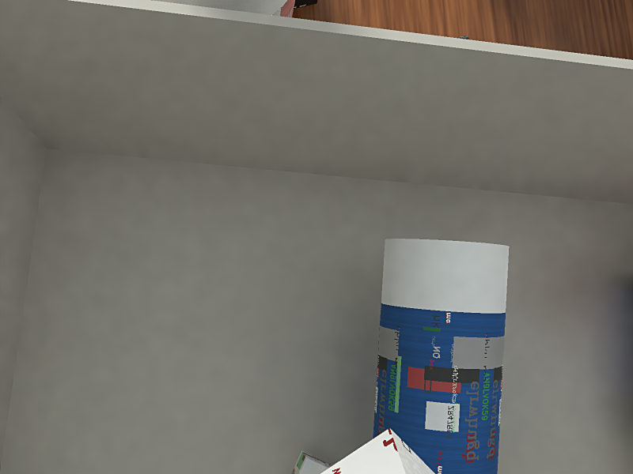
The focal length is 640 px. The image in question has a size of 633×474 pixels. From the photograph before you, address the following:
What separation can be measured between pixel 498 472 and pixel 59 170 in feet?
1.284

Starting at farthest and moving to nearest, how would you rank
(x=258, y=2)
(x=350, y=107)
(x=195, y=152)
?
(x=195, y=152) > (x=350, y=107) > (x=258, y=2)

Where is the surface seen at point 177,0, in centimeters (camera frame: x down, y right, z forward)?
(-12.0, -7.0, 32.3)

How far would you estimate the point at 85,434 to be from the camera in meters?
0.437

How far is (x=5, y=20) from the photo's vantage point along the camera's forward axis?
285 millimetres

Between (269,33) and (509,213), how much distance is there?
29.4cm

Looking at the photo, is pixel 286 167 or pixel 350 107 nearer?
pixel 350 107

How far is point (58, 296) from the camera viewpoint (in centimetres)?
45.1

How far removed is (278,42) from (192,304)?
0.232 m

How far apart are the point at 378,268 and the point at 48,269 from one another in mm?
240

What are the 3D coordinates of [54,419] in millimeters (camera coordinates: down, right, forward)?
(125, -179, 436)

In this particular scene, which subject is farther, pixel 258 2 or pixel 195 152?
pixel 195 152

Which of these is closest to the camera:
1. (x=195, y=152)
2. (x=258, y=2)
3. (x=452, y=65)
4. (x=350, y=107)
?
(x=452, y=65)

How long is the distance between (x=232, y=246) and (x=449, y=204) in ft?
0.568

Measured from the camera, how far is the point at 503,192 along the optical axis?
0.511m

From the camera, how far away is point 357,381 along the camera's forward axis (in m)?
0.469

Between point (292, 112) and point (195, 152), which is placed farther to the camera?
point (195, 152)

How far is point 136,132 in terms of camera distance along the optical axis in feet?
1.384

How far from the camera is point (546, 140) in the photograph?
15.46 inches

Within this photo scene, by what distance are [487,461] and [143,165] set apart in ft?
1.020

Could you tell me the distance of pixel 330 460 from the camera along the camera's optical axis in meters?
0.456

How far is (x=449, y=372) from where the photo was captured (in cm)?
35.9

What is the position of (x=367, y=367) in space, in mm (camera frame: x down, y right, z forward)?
(97, 38, 472)
